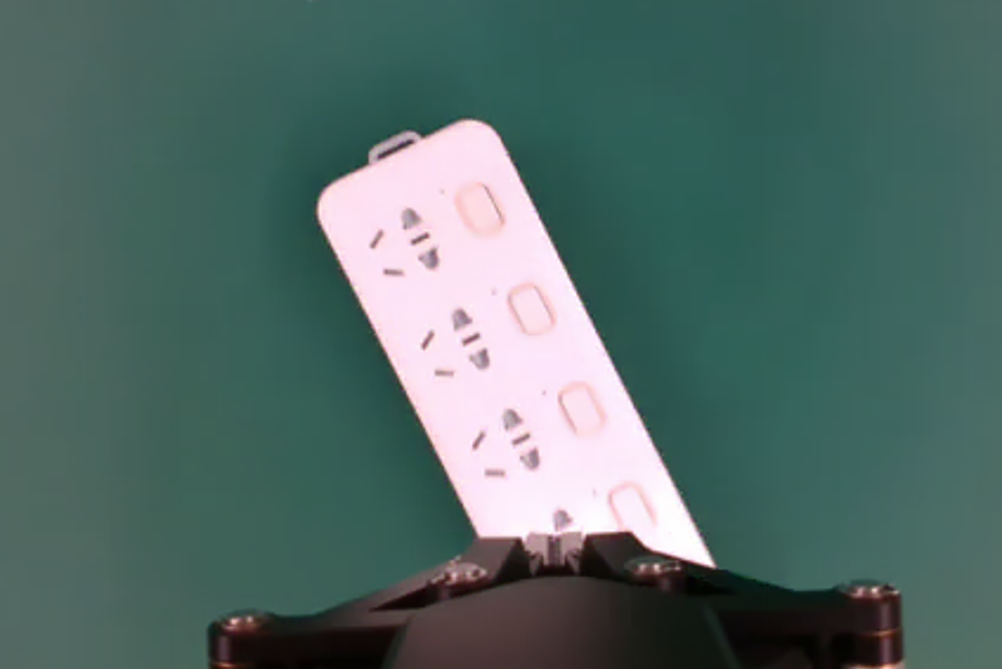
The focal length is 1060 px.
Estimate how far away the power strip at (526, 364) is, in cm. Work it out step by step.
Actual span ≈ 7.2 cm
Edges: (421, 417), (594, 330)
Apparent span = √((594 − 421)² + (417 − 330)²) = 194 px
Depth = focal length × actual span ÷ apparent span = 1060 × 7.2 ÷ 194 = 39.3 cm
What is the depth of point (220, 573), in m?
0.421
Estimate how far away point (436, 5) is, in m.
0.423
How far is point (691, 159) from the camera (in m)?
0.428
